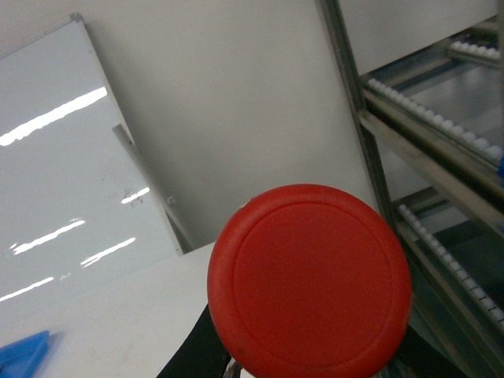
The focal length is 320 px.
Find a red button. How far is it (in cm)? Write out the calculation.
Pixel: (309, 282)
Endpoints: (207, 281), (410, 281)
Size in the image = 410 − 207 = 203 px
Real size ≈ 4.1 cm
Distance = focal length × real size ÷ size in the image = 320 × 4.1 ÷ 203 = 6.5 cm
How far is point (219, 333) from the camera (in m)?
0.060
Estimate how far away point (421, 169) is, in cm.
66.6
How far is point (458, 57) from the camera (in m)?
0.980
